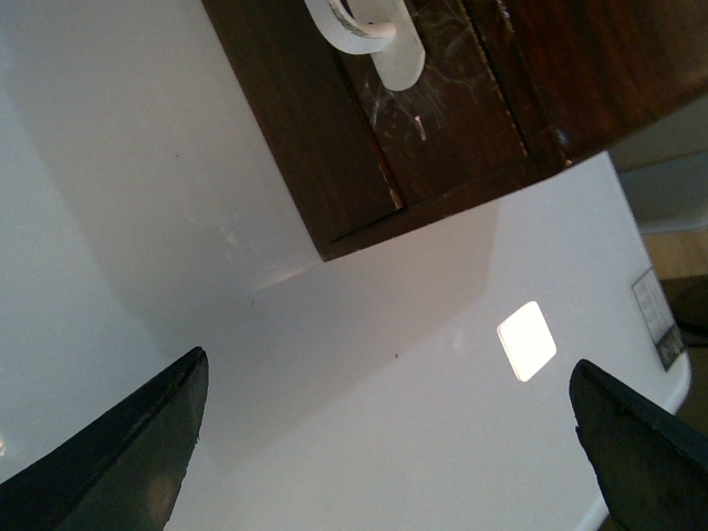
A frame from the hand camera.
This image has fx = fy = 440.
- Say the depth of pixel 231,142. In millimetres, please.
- Depth: 328 mm.
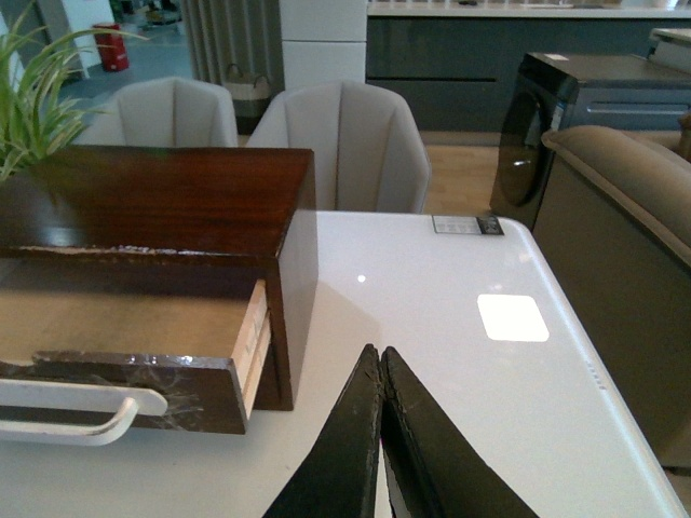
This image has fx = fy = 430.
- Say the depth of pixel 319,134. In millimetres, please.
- Depth: 1200 mm.
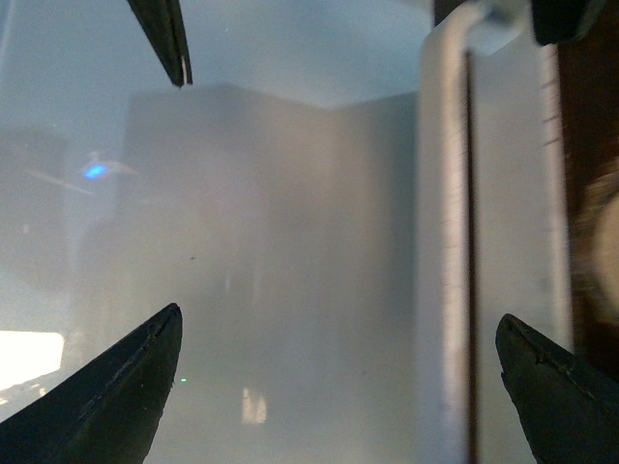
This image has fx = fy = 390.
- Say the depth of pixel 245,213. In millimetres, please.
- Depth: 254 mm.
